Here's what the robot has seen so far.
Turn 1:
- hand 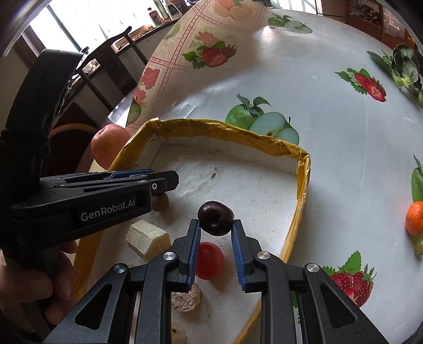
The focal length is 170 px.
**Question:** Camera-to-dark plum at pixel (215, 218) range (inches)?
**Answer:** approx. 4.5 inches

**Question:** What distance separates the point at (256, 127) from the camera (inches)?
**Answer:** approx. 7.0 inches

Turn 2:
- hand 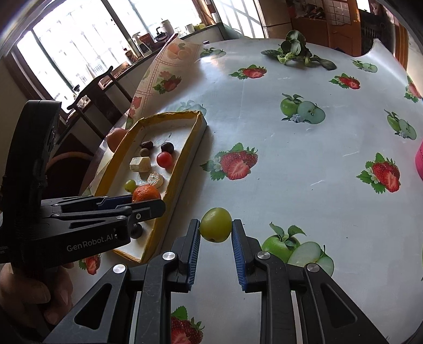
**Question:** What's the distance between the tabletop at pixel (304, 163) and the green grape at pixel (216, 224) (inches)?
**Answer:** approx. 7.0 inches

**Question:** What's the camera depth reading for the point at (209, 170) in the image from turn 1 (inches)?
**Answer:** approx. 7.0 inches

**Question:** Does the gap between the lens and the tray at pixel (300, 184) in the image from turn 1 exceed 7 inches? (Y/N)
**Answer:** N

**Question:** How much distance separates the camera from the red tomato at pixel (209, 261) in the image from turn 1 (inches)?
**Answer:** approx. 4.4 inches

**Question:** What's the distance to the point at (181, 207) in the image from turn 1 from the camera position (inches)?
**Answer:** approx. 6.6 inches

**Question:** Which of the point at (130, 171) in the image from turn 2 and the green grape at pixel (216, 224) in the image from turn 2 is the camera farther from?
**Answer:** the point at (130, 171) in the image from turn 2

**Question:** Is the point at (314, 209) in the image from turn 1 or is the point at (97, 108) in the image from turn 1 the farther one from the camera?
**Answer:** the point at (97, 108) in the image from turn 1

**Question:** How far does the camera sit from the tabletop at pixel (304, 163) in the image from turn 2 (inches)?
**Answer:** approx. 8.6 inches

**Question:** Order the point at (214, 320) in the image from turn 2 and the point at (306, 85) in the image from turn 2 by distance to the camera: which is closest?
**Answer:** the point at (214, 320) in the image from turn 2

